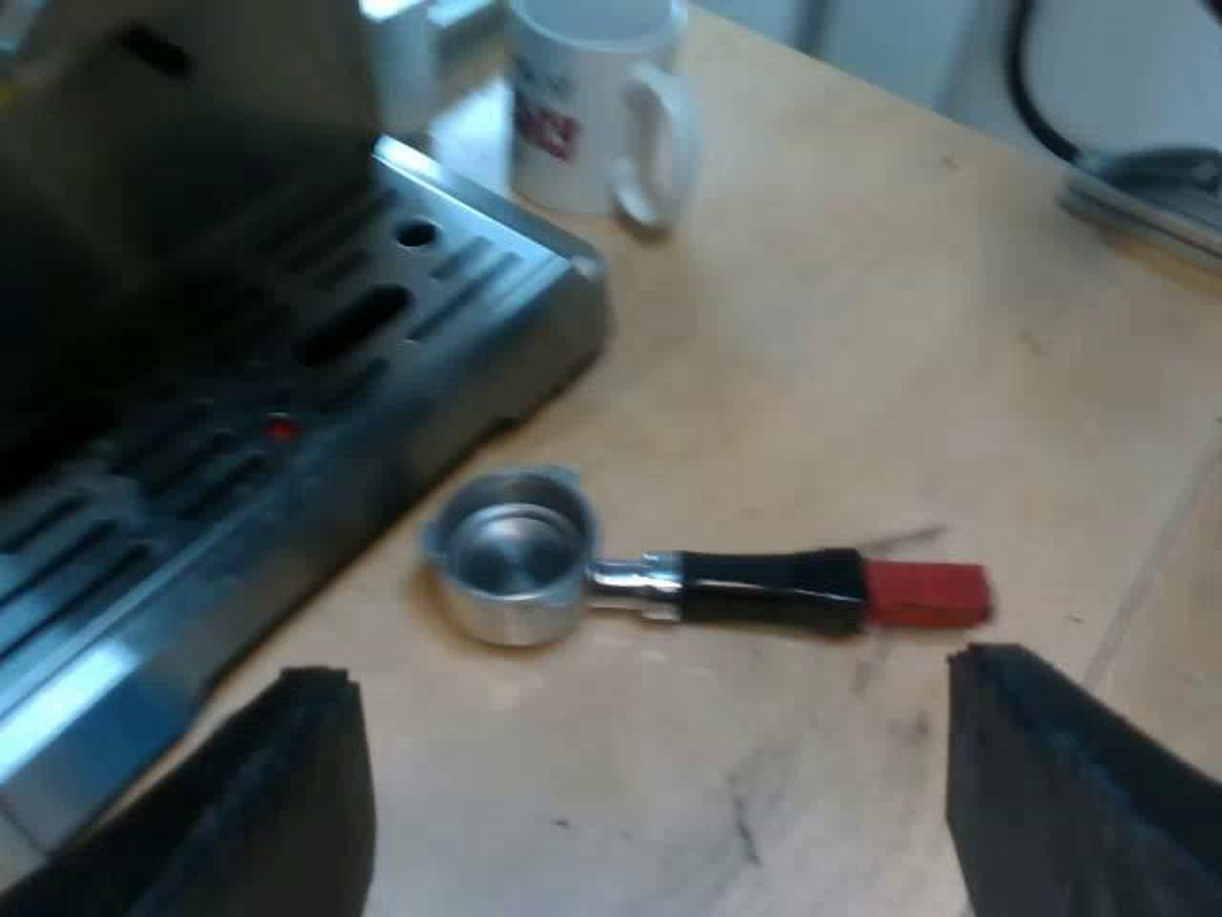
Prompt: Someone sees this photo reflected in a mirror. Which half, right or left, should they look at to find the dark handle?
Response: left

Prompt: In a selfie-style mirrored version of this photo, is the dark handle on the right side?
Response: no

